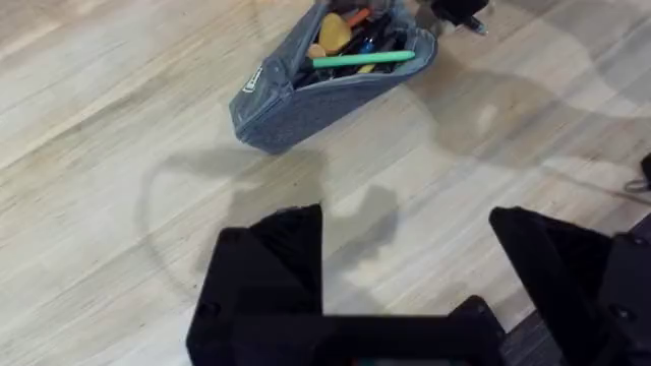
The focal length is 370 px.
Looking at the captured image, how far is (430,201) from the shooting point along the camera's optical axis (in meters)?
0.457

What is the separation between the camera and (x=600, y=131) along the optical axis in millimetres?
498

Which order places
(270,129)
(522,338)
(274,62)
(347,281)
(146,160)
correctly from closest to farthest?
(274,62)
(270,129)
(146,160)
(347,281)
(522,338)

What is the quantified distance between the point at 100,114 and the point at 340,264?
310 millimetres

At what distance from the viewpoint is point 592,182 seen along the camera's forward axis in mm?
497

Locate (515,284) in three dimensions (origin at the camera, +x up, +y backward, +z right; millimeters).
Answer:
(-126, -478, 249)

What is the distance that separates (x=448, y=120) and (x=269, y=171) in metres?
0.229

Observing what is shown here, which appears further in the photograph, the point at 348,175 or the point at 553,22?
the point at 553,22

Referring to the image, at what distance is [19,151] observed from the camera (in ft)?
1.244

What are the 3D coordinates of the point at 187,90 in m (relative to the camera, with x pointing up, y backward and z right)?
(0.105, -0.406, -0.148)

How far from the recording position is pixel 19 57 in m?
0.378

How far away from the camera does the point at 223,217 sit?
0.414 meters

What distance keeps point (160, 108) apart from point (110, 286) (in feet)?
0.649

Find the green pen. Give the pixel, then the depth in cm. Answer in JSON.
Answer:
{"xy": [364, 58], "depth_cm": 38.9}

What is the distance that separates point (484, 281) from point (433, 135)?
0.643ft

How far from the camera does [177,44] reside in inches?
15.91

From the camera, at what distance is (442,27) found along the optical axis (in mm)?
457

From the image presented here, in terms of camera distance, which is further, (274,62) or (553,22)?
(553,22)
